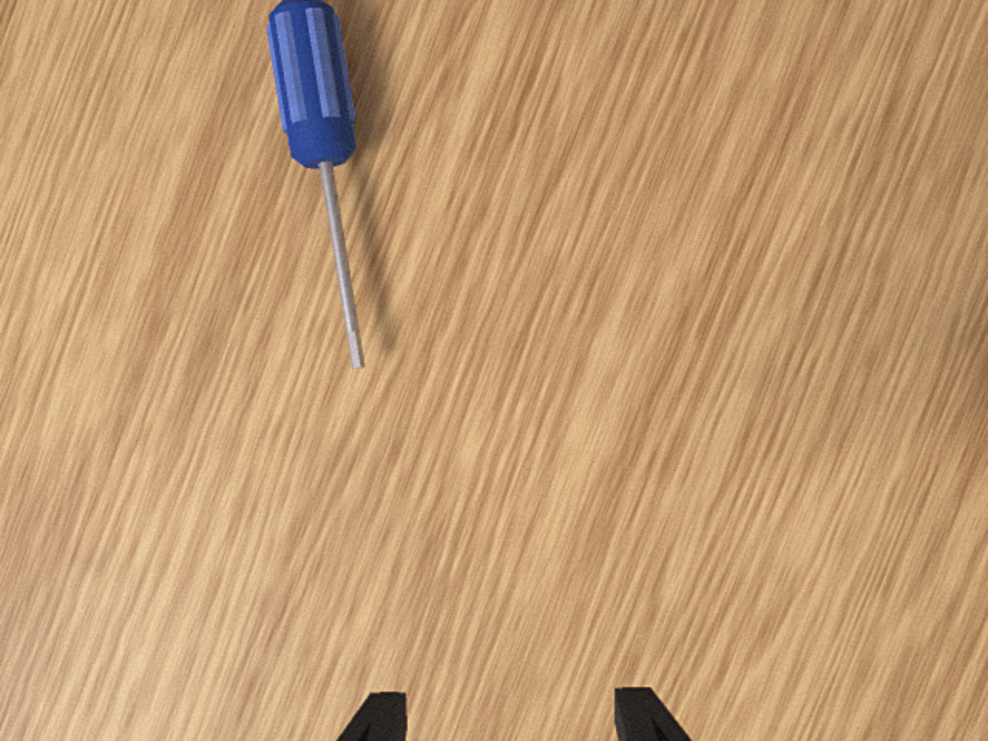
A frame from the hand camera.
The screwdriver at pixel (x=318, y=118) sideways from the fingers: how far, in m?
It comes to 0.049 meters left.
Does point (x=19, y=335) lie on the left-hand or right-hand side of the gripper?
It's left for point (x=19, y=335).
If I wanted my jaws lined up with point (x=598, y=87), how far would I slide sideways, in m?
0.025 meters right, roughly.
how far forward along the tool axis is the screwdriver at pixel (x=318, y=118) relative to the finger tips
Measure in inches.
Close to 4.6 inches.
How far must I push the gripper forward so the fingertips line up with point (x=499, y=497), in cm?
11.2 centimeters or so.
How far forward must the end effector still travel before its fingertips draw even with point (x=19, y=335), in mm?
That'd be 133 millimeters.
